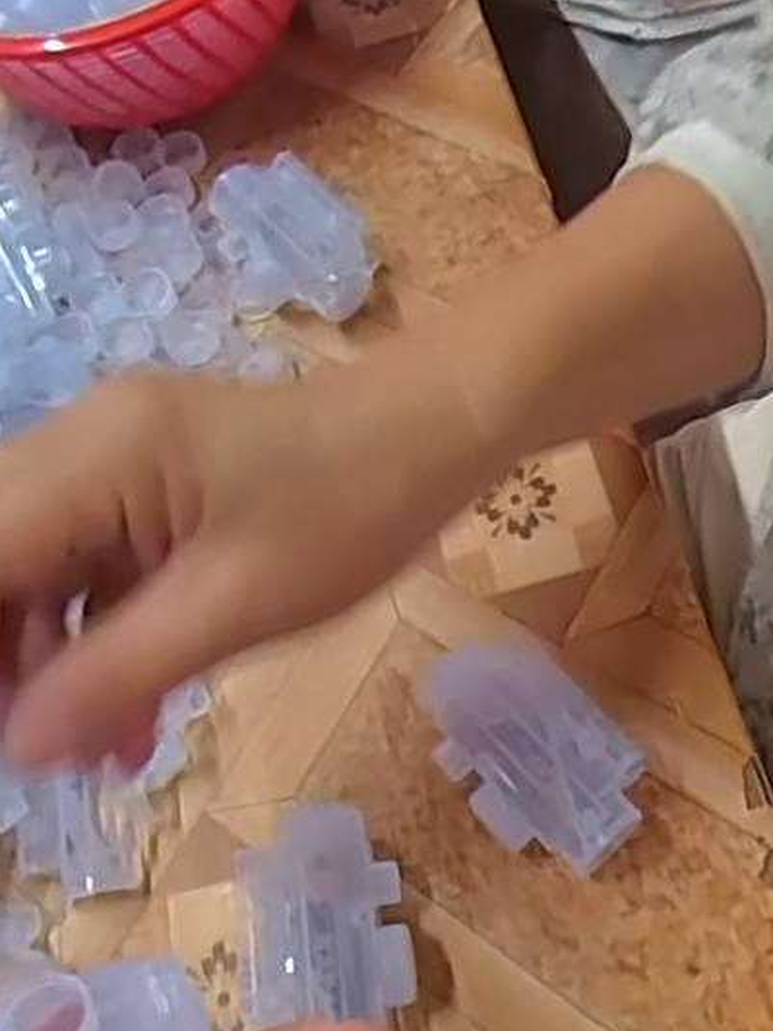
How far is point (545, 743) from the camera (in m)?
0.32
